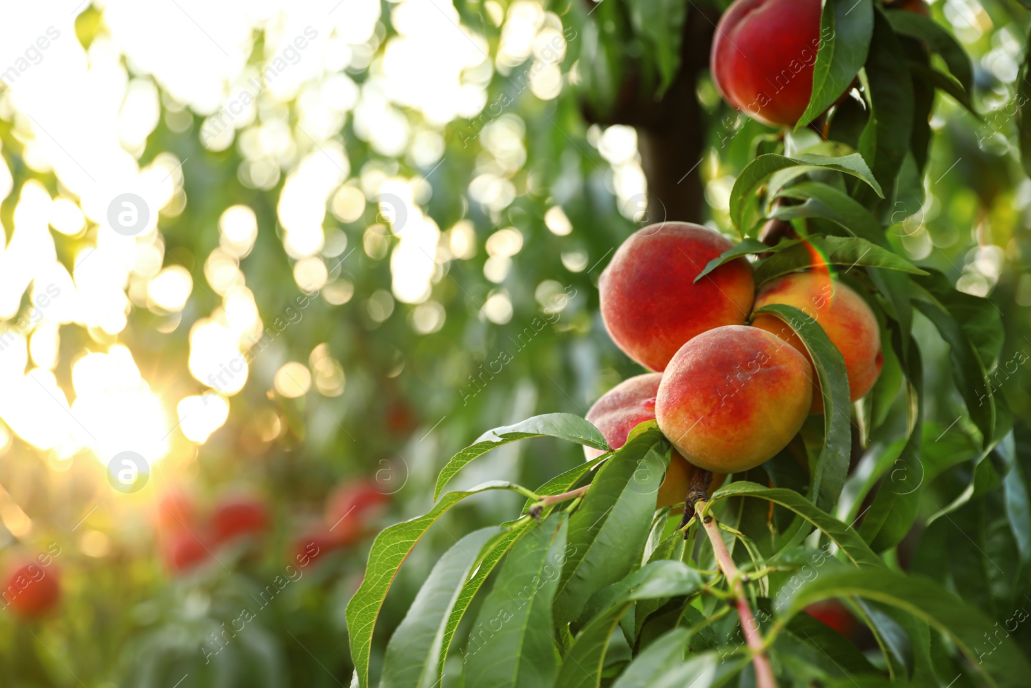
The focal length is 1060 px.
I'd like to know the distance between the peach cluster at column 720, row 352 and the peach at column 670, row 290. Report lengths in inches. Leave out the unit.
2.3
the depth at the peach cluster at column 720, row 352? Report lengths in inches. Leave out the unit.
17.4
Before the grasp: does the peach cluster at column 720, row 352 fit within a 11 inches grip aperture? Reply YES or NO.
YES
